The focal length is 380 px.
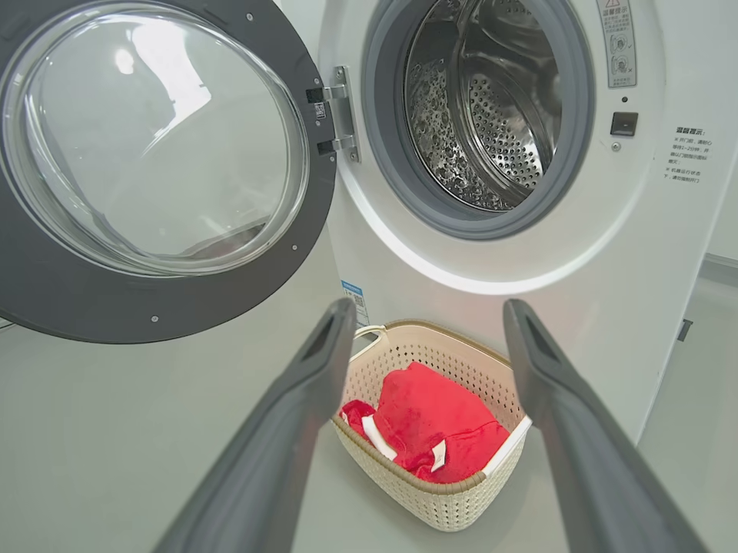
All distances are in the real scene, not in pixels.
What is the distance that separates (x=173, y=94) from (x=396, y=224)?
0.324 metres

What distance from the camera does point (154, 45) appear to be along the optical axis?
0.348m

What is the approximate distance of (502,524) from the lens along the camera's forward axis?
445 mm

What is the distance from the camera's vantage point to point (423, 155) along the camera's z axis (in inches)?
21.93

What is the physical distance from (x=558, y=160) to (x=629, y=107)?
0.080 metres

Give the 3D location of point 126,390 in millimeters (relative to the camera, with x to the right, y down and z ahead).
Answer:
(-490, 232, 799)

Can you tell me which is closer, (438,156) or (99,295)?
(99,295)

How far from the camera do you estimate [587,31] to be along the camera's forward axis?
0.333 metres

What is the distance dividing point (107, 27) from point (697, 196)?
50.7cm

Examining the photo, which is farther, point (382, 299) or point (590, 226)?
point (382, 299)

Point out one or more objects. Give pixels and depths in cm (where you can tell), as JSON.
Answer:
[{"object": "grey rubber gasket", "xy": [384, 154], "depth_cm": 56.9}, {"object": "perforated steel drum", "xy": [493, 116]}]

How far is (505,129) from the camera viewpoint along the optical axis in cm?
47.8

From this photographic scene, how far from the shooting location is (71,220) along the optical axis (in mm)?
320

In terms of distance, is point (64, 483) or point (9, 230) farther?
point (64, 483)

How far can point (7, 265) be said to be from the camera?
0.287 meters

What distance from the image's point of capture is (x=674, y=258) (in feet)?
1.089

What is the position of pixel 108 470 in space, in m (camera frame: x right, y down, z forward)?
(-0.417, 0.312, 0.619)

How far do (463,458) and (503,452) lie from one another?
0.047 m
